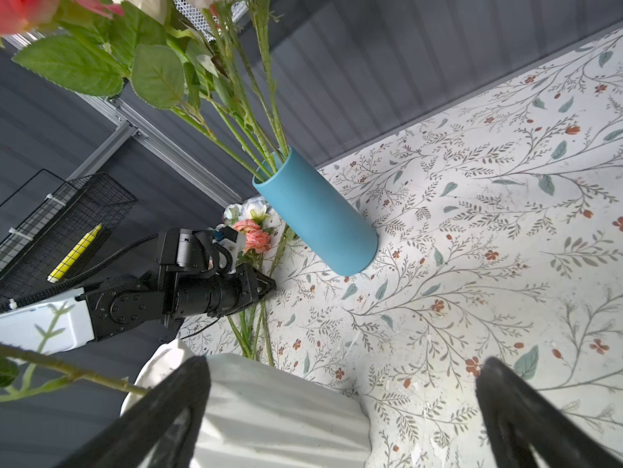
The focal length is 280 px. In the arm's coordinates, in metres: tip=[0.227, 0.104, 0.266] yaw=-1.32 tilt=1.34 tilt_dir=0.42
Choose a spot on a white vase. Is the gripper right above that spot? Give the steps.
White vase: pixel (274, 420)
Spot straight below the gripper: (511, 465)
Offset right in the picture ≈ -0.142 m
Offset up in the picture ≈ 0.023 m
Picture right, in the arm's axes = (cos(yaw), sin(yaw)) = (cos(-1.32), sin(-1.32)) = (0.248, -0.969)
Picture up, in the arm's axes = (-sin(yaw), cos(yaw)) = (0.969, 0.248)
Move = offset right × picture right + offset up × picture up = -0.142 × (0.248, -0.969) + 0.023 × (0.969, 0.248) = (-0.013, 0.143) m
Goal = tip + move = (0.227, 0.104) + (-0.013, 0.143) = (0.214, 0.247) m
Length of the move = √((-0.013)² + 0.143²) = 0.144 m
Lined up (within 0.02 m)? 0.144 ≥ 0.02, so no
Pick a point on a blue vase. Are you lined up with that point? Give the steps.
Blue vase: pixel (332, 228)
Spot straight below the gripper: (511, 465)
Offset right in the picture ≈ -0.120 m
Offset up in the picture ≈ 0.245 m
Picture right, in the arm's axes = (cos(yaw), sin(yaw)) = (cos(-1.32), sin(-1.32)) = (0.248, -0.969)
Picture up, in the arm's axes = (-sin(yaw), cos(yaw)) = (0.969, 0.248)
Move = offset right × picture right + offset up × picture up = -0.120 × (0.248, -0.969) + 0.245 × (0.969, 0.248) = (0.208, 0.177) m
Goal = tip + move = (0.227, 0.104) + (0.208, 0.177) = (0.435, 0.281) m
Length of the move = √(0.208² + 0.177²) = 0.273 m
Lined up (within 0.02 m)? 0.273 ≥ 0.02, so no
